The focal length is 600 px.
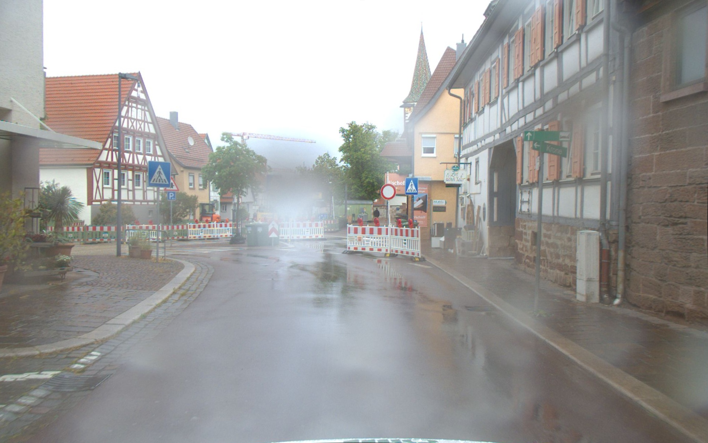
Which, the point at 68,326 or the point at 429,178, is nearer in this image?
the point at 68,326

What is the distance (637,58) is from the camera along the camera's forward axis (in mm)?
9857

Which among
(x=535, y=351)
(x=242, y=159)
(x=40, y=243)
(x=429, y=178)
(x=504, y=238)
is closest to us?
(x=535, y=351)

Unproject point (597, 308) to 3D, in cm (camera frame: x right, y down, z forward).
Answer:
(405, 146, 1013)

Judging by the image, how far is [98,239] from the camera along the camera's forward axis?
34817 millimetres

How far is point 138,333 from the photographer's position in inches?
301

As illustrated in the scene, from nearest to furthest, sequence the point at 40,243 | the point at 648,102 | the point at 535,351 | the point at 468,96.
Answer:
the point at 535,351 < the point at 648,102 < the point at 40,243 < the point at 468,96

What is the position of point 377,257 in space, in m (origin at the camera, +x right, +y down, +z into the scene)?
(0.67, 1.42, 22.38)

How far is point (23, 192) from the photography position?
11.6 meters

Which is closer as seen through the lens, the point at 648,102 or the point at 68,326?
the point at 68,326

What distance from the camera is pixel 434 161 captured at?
3429 centimetres

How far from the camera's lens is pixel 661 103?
29.9 feet

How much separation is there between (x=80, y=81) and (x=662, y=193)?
4811 cm

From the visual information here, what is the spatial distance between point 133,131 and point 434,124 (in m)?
25.0

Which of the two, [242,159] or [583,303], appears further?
[242,159]

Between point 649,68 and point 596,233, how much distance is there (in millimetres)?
2700

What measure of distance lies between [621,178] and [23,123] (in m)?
11.1

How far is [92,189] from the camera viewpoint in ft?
139

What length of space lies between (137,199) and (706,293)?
45.2 metres

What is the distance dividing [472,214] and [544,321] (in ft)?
47.9

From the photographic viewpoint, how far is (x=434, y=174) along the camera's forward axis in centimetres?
3428

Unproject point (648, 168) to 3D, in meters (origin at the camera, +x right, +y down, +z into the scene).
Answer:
(4.59, -0.75, 9.45)

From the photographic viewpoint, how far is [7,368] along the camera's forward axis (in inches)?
229
